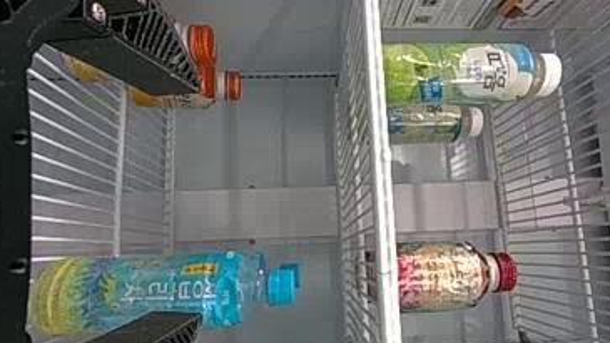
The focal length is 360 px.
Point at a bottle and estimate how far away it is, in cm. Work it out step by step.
Position in the image: (437, 72)
Endpoints: (472, 43), (474, 100)
Size in the image = √((474 − 472)² + (100 − 43)²) = 57 px
True size ≈ 5.0 cm
Distance from the camera = focal length × true size / size in the image = 360 × 5.0 / 57 = 31.6 cm
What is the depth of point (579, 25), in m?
0.492
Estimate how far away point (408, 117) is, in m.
0.467
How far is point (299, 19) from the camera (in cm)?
47.2
